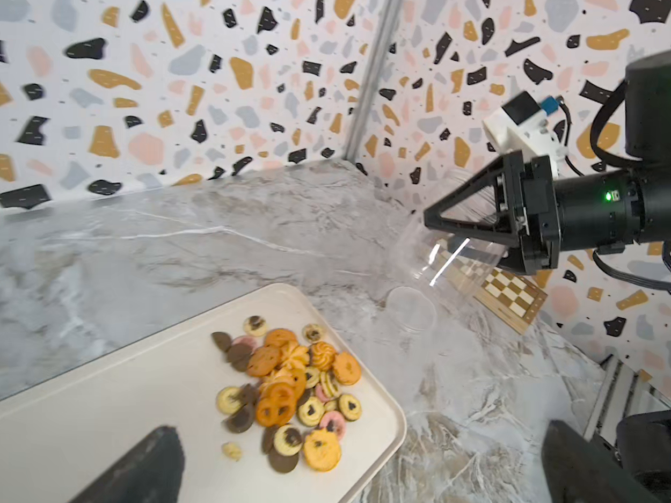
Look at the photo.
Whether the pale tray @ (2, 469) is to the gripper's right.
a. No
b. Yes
a
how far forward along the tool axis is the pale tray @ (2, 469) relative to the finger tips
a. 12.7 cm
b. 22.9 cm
a
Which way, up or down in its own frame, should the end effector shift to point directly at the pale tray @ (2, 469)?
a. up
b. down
b
